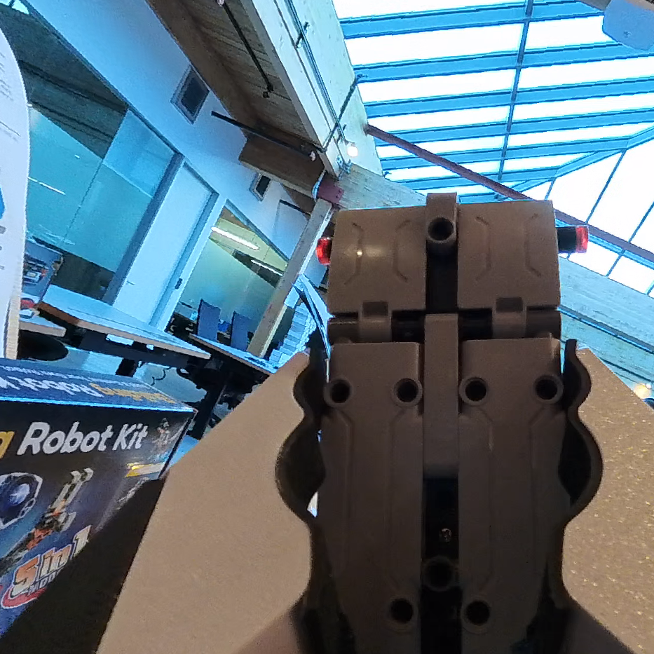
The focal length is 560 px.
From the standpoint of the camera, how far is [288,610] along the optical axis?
6.9cm

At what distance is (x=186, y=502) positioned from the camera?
0.296 ft

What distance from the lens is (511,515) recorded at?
0.378ft

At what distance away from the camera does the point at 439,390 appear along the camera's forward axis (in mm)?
127

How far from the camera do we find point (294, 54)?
5498 millimetres

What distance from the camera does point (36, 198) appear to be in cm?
572.9

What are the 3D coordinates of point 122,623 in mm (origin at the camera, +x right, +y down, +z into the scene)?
(-24, 37, 72)

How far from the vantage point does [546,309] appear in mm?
127

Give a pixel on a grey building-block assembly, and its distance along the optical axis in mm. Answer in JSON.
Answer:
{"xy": [441, 425], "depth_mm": 125}

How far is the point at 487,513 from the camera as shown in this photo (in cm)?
11.7

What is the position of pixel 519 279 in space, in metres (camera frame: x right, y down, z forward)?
(0.047, -0.011, 0.130)
